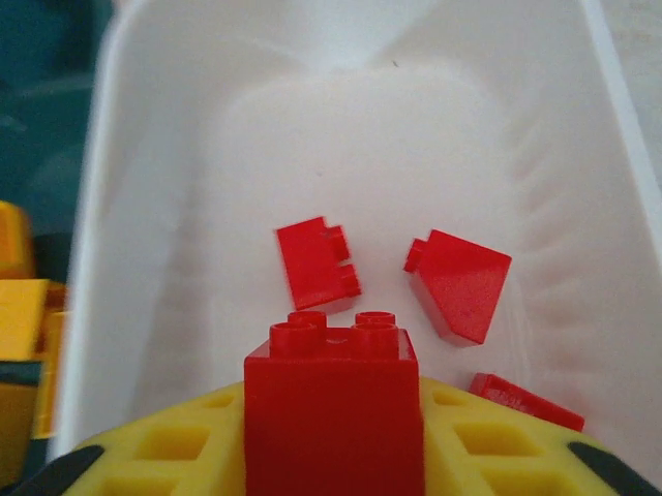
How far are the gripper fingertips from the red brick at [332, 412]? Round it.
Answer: about 2 cm
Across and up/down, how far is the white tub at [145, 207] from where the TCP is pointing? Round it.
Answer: 7 cm left, 2 cm up
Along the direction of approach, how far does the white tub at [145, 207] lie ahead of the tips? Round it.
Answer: about 7 cm
